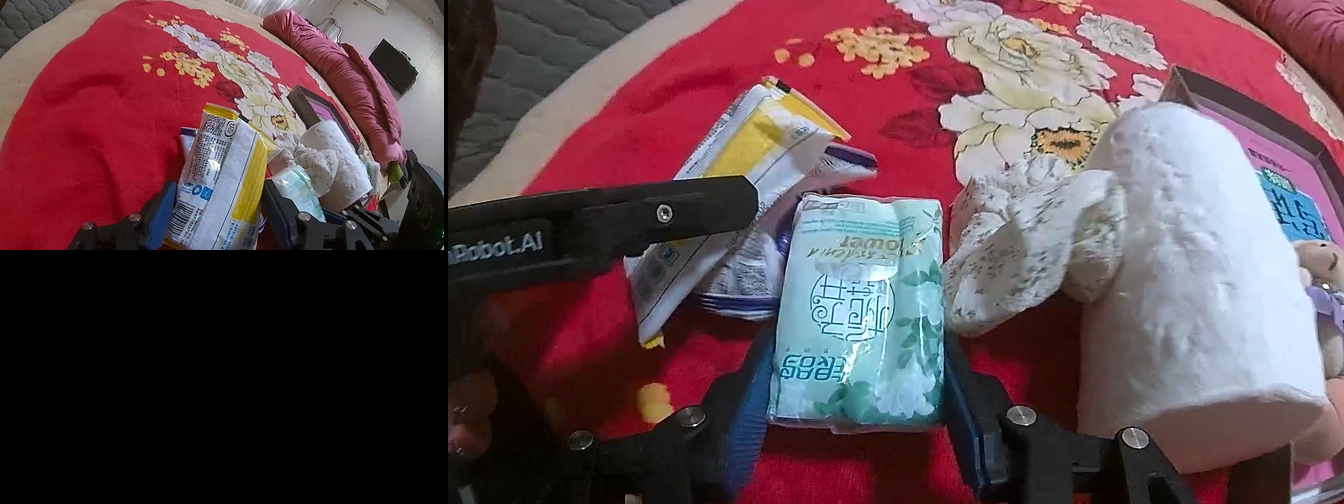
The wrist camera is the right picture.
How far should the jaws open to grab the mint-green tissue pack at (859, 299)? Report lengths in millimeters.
48
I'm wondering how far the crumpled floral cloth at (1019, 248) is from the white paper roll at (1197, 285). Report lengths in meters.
0.054
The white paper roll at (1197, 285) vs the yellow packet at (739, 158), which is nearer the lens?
white paper roll
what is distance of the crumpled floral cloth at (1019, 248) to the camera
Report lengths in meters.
0.106
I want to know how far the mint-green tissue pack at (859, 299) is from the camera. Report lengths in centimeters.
11.2
